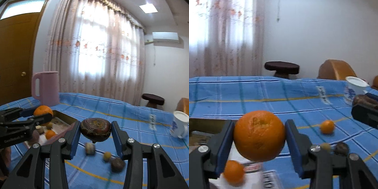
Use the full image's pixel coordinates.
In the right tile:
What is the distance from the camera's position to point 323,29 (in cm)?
228.6

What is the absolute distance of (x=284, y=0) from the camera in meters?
2.204

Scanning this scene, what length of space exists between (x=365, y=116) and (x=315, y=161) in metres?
0.089

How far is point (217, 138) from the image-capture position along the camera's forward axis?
8.4 cm

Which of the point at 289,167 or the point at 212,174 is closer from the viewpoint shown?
the point at 212,174

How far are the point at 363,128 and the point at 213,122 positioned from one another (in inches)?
15.72

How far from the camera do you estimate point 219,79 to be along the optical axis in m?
0.440

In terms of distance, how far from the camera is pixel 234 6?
4.703ft

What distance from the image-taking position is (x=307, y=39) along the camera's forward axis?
95.06 inches

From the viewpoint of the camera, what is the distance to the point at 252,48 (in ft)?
7.045

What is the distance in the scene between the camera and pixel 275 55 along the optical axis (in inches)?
102.68

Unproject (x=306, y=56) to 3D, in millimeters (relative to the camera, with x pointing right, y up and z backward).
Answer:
(469, 720, -2526)

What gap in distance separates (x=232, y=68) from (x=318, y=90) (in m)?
1.467

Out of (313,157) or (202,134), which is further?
(202,134)

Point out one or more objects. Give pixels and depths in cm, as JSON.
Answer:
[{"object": "open pink tin box", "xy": [201, 125], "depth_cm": 24.0}, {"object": "small orange", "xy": [233, 175], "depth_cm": 15.5}]

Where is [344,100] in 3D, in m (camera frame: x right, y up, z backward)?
(0.264, -0.028, -0.541)

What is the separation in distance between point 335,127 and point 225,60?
59.71 inches

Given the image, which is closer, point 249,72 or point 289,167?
point 289,167
